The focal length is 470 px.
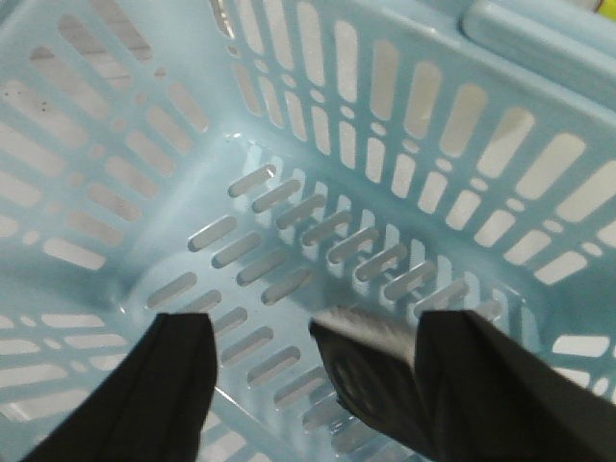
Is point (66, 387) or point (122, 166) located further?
point (122, 166)

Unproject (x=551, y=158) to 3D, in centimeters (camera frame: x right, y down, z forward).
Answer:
(9.5, -2.4, 18.4)

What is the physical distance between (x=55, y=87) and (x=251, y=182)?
143 millimetres

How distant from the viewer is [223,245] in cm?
32.8

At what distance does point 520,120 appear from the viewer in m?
0.18

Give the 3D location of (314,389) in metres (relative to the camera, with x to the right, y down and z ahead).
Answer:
(0.006, 0.104, 0.292)

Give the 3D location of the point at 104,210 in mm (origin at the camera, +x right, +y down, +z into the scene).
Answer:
(-121, -6, 288)

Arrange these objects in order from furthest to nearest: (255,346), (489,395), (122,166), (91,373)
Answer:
(255,346) → (122,166) → (91,373) → (489,395)

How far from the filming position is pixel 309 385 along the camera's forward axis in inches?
11.56

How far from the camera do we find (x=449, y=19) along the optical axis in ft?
0.54

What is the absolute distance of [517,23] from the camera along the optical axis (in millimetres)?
148

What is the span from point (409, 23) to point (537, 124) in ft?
0.19

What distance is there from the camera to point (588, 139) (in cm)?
16.4

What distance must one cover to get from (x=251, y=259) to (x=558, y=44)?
0.23m

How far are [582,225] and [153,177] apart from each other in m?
0.24

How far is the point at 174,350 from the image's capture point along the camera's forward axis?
0.309ft

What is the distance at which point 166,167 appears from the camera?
1.037 feet

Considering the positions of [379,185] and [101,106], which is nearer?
[101,106]

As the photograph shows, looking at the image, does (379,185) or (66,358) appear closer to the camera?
(66,358)

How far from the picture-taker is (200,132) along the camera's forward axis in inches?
12.82

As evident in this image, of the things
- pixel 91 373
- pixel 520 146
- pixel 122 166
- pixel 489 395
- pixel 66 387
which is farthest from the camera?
pixel 122 166

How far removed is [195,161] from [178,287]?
89 mm

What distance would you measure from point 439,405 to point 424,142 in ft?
0.52
